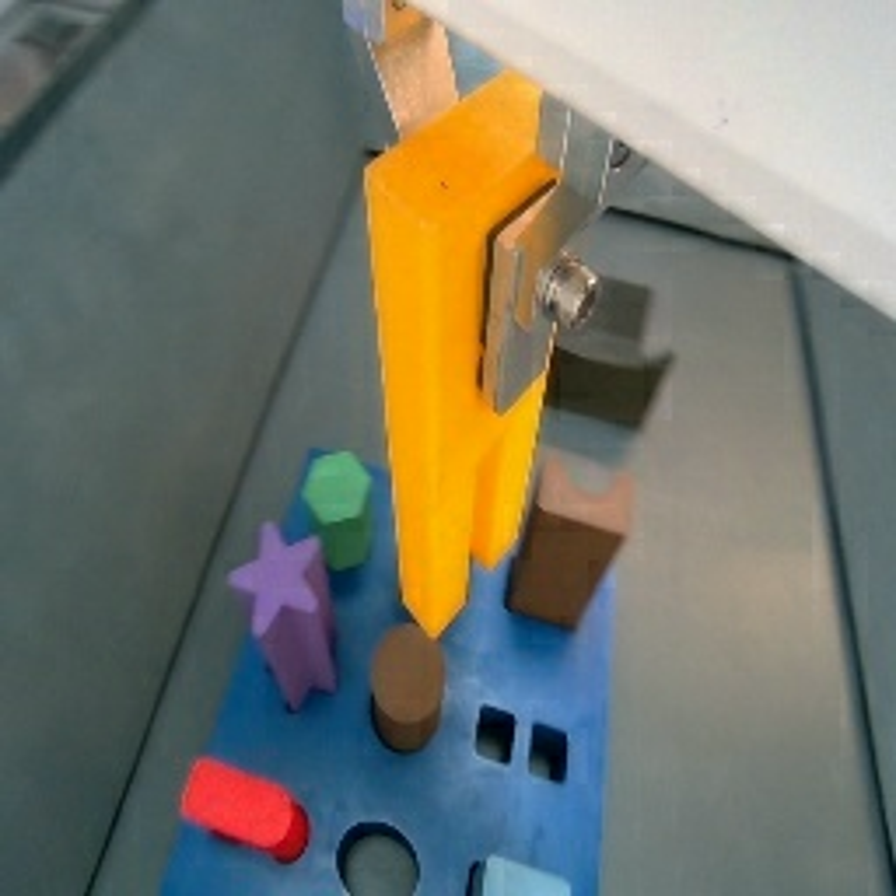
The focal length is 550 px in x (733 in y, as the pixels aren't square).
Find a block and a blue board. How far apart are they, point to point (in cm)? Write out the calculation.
Block: pixel (337, 491), depth ≈ 33.6 cm
Blue board: pixel (460, 806), depth ≈ 31.3 cm
Offset across the image ≈ 15.3 cm
Depth offset = 33.6 - 31.3 = 2.3 cm
Straight-line distance = √(offset across the image² + depth offset²) = √(15.3² + 2.3²) = 15.5 cm
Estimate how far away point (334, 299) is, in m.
0.545
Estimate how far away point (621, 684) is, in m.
0.397
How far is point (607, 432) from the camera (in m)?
0.494
